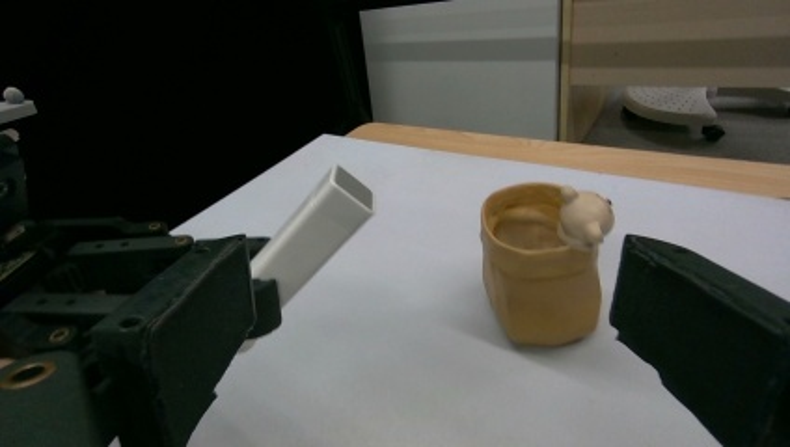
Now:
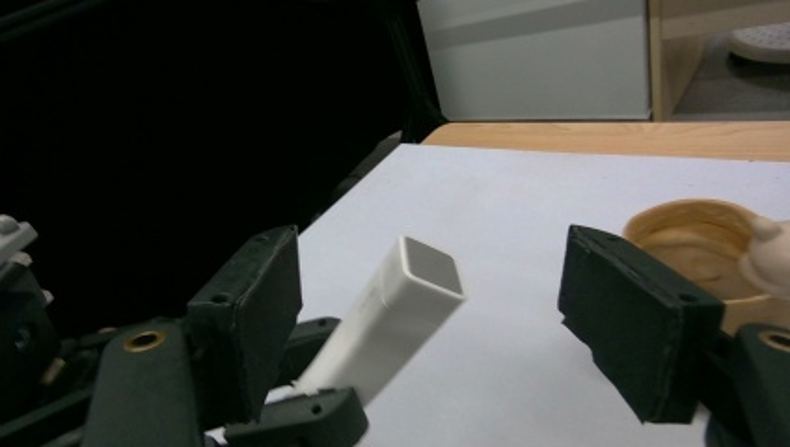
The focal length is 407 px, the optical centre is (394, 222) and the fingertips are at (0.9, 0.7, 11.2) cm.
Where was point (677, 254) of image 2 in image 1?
[527, 229]
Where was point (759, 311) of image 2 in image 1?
[562, 260]
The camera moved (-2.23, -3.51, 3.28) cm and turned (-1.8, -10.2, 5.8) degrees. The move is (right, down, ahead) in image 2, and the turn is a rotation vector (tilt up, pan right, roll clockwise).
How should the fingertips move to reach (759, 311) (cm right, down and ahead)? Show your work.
In image 1: (562, 260)
Lens distortion: small
Without the rotation = (562, 260) rotated by (1.8, 10.2, -5.8) degrees = (657, 228)
Disparity in x = 657 - 759 = -102 px
Pixels from centre = 657 - 394 = 263 px
Depth = (focal length * move right - pixels from centre * move ahead) / disparity = (407 * (-2.23) - 263 * 3.28) / (-102) = (-907.61 - 862.64) / (-102) = -1770.25 / (-102) = 17.4 cm
Right of the camera: about 15.8 cm
Down from the camera: about 3.9 cm
Offset = (right, down, depth) - fingertips = (15.8, 3.9, 17.4) - (0.9, 0.7, 11.2) = (14.9, 3.2, 6.2) cm
Would closing now pinch that exact spot? no
